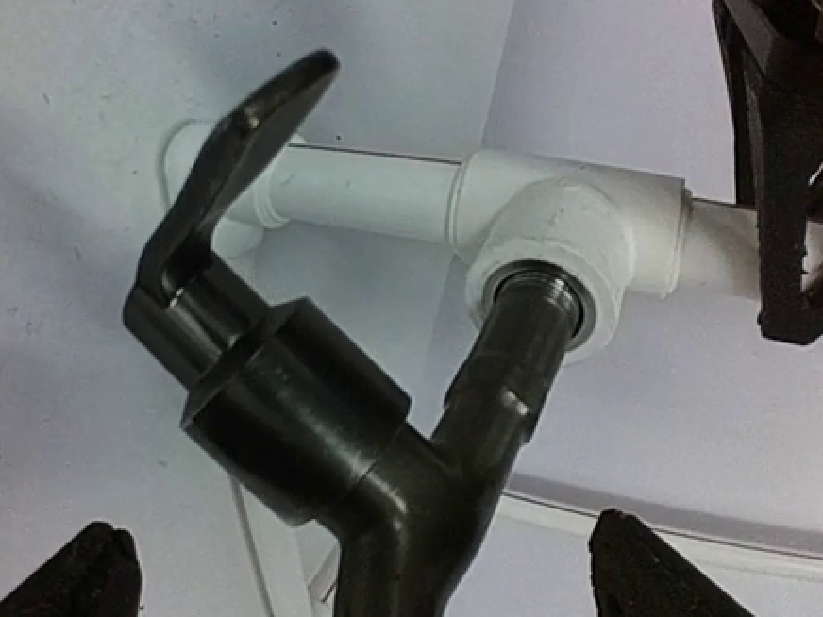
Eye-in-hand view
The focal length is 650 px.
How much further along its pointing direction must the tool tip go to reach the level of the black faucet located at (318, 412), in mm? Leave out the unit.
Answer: 15
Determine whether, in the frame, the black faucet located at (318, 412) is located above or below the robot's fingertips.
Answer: above
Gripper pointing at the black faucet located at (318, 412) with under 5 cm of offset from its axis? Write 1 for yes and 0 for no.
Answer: 1
